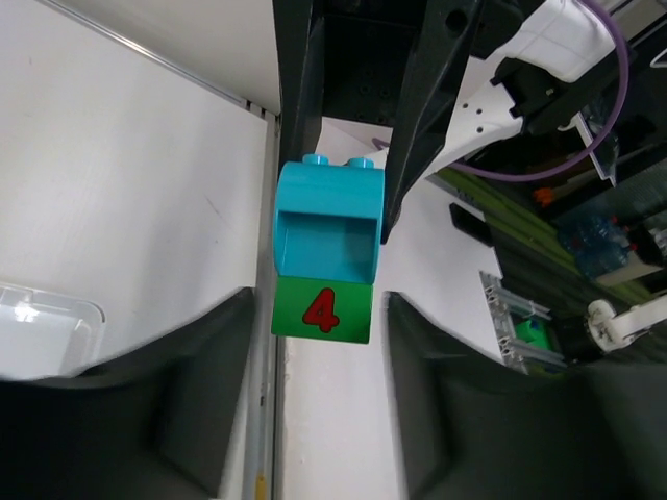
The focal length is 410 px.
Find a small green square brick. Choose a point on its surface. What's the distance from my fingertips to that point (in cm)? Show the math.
Where the fingertips would meet: pixel (316, 299), depth: about 14.9 cm
Small green square brick: pixel (323, 309), depth: about 13.2 cm
Ahead = object depth - fingertip depth = 13.2 - 14.9 = -1.7 cm
Right of the fingertips: about 0.3 cm
Down from the fingertips: about 0.1 cm
Distance = sqrt(ahead^2 + right^2 + down^2) = sqrt((-1.7)^2 + 0.3^2 + 0.1^2) = 1.7 cm
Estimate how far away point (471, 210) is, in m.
1.061
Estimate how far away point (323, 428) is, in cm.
49.3
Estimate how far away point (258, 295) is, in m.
0.535
